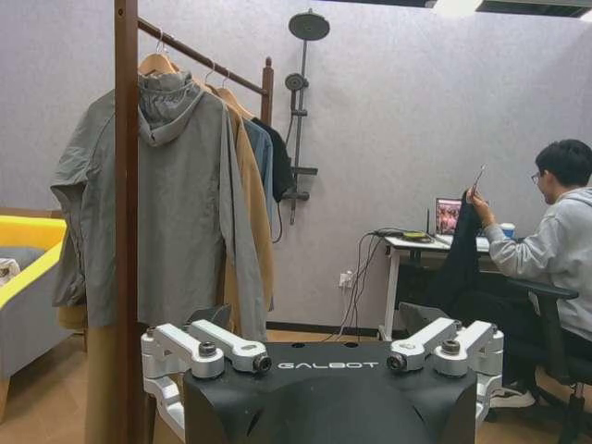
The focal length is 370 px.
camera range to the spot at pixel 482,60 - 225.2 cm
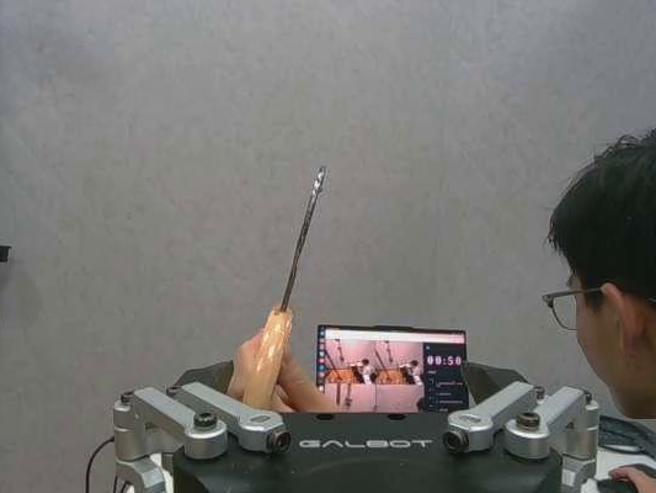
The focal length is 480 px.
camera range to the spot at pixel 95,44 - 117.3 cm
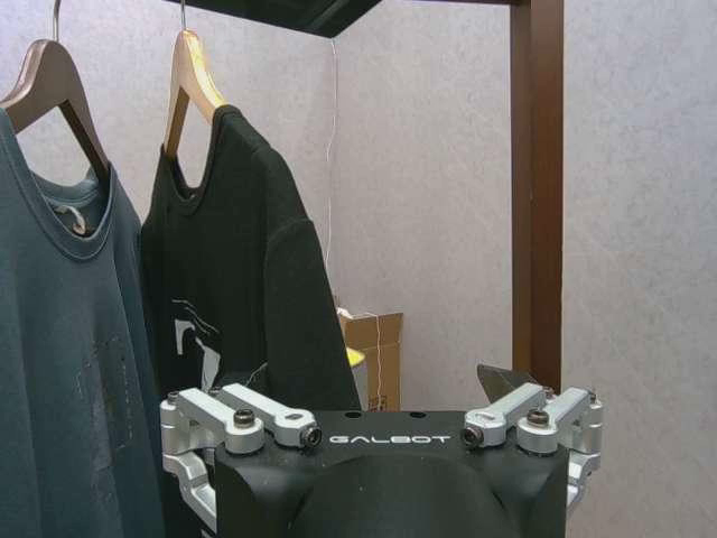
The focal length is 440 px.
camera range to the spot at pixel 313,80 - 130.7 cm
